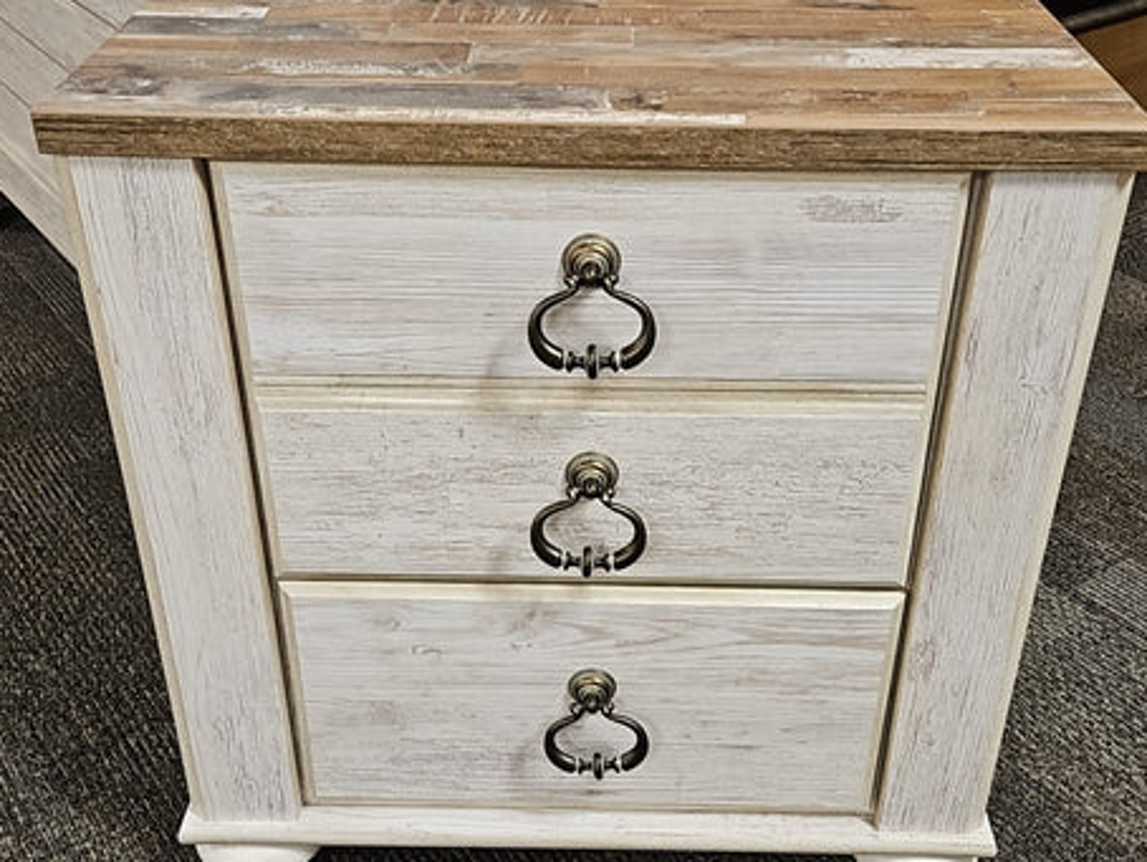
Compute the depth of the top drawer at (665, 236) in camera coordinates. About 41 inches.
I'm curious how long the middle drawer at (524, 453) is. About 17 inches.
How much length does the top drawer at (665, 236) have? About 18 inches.
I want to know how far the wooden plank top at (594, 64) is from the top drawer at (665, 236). About 5 inches.
